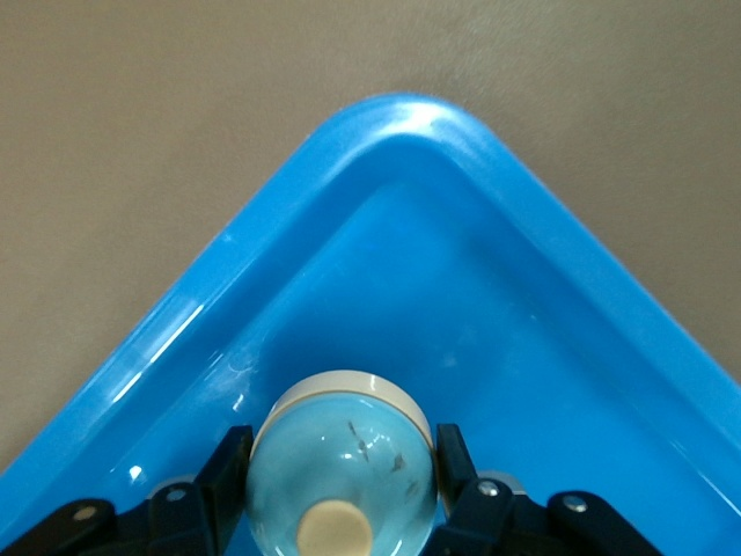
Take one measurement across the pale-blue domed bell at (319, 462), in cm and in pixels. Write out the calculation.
Actual span: about 5.4 cm
Edges: (249, 462), (434, 462)
Span in pixels = 434 - 249 = 185 px
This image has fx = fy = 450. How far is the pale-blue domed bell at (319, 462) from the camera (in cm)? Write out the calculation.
Distance = focal length * actual span / span in pixels = 450 * 5.4 / 185 = 13.1 cm
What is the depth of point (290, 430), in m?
0.127
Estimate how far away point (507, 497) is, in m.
0.108
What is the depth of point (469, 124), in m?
0.134
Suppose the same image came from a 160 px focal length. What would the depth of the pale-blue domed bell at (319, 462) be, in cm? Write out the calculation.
Distance = focal length * actual span / span in pixels = 160 * 5.4 / 185 = 4.7 cm
